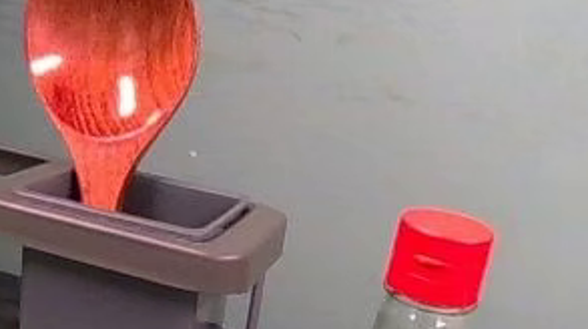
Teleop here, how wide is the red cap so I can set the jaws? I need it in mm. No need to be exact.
26mm.
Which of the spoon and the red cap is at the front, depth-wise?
The red cap.
